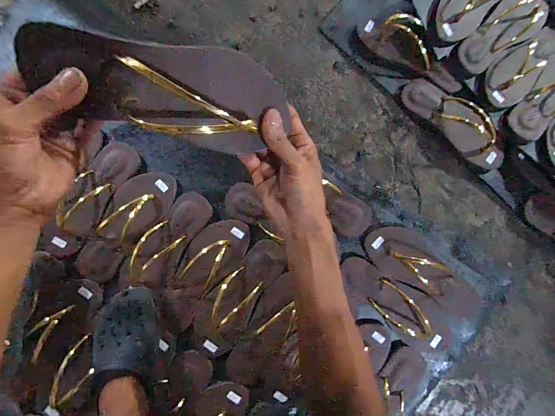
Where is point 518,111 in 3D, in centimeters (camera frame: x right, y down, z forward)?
(47.5, -19.0, 55.9)

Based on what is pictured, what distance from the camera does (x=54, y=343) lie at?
485 mm

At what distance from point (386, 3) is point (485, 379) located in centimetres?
75.6

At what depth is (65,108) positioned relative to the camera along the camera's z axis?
233 mm

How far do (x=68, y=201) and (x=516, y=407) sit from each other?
907 millimetres

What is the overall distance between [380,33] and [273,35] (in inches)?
8.43

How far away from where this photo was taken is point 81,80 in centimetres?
23.2

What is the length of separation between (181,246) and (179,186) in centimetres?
11.4

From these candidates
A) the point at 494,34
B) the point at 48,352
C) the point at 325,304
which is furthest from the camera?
the point at 494,34

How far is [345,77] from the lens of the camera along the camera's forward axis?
57.5cm

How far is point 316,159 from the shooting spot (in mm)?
326

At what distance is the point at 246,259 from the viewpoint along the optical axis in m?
0.540

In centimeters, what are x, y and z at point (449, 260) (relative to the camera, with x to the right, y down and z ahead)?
(32.4, 10.0, 53.6)

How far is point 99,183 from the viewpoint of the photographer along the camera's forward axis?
523 mm

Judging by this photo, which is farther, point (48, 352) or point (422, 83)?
point (422, 83)

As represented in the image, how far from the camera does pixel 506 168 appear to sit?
1.879 feet

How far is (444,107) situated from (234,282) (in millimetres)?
534

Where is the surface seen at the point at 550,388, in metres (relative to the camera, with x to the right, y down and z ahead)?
(0.509, 0.337, 0.530)

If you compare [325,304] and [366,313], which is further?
[366,313]

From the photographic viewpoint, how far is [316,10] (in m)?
0.586

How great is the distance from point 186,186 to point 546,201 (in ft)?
2.284

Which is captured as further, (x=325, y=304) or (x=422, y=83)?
(x=422, y=83)

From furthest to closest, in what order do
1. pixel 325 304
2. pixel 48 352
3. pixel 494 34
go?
pixel 494 34 > pixel 48 352 > pixel 325 304
